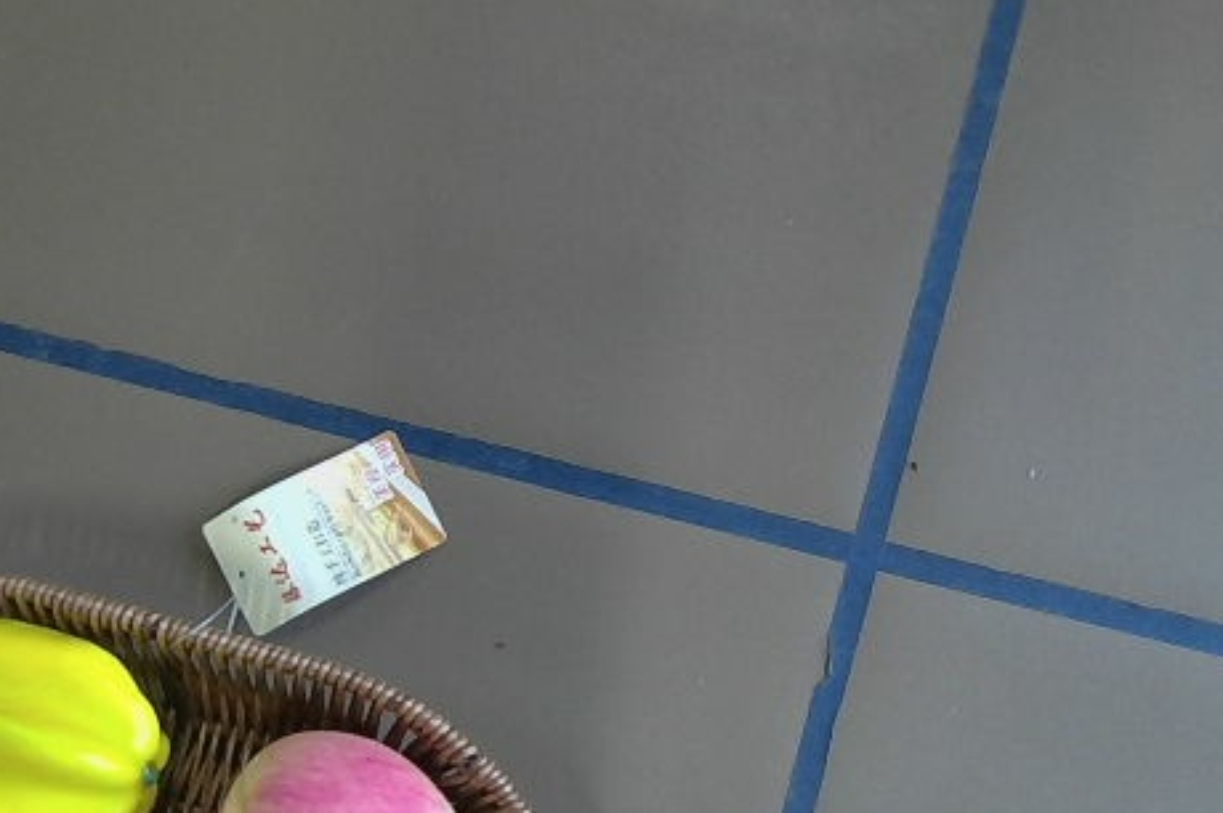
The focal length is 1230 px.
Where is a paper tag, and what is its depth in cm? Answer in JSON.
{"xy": [338, 524], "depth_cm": 40.9}
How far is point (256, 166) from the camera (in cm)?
42.0
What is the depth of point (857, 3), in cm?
40.7
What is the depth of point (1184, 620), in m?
0.400
